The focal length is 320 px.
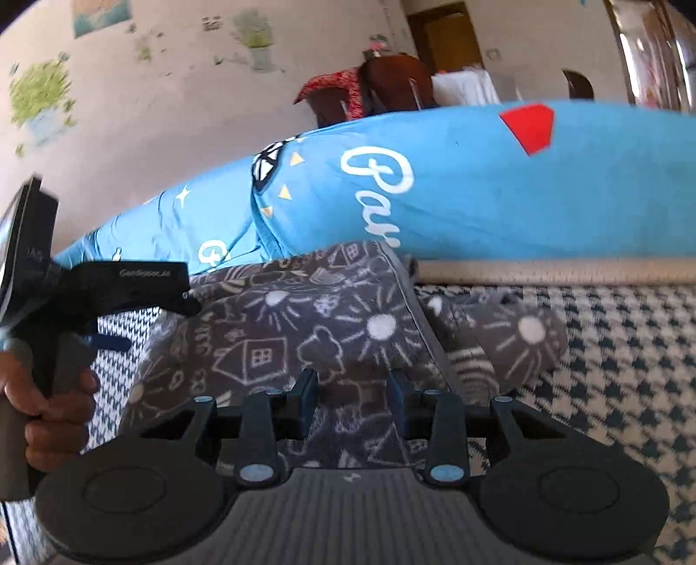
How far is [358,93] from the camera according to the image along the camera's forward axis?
48.46 inches

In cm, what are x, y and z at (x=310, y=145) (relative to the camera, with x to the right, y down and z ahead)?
(-5.0, -19.1, 36.2)

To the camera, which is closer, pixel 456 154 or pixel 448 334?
pixel 448 334

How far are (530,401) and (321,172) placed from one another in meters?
0.317

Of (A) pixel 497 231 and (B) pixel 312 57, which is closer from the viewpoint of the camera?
(A) pixel 497 231

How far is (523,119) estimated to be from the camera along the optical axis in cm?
24.8

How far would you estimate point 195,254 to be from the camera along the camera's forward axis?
496 mm

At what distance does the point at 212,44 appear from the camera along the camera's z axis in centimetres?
116.6

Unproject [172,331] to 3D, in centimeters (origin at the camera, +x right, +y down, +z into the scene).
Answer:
(-13.7, 2.3, 22.1)

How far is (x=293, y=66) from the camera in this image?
155.4 cm

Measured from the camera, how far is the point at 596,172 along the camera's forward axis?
22.5cm

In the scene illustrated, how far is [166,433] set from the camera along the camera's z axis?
7.0 cm

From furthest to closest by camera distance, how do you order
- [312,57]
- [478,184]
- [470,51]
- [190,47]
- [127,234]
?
[470,51]
[312,57]
[190,47]
[127,234]
[478,184]

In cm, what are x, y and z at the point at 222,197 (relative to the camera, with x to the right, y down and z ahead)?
(-19.1, -15.4, 43.6)

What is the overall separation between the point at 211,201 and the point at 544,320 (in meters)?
0.466

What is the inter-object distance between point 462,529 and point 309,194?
375mm

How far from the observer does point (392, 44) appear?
215.9 cm

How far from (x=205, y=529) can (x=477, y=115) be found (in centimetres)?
35.7

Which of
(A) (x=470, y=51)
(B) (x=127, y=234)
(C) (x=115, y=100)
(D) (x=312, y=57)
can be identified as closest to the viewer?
(B) (x=127, y=234)

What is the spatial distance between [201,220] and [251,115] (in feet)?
4.306

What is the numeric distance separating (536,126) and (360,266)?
0.226 meters

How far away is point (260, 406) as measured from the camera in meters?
0.084

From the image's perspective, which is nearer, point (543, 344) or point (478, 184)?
point (543, 344)
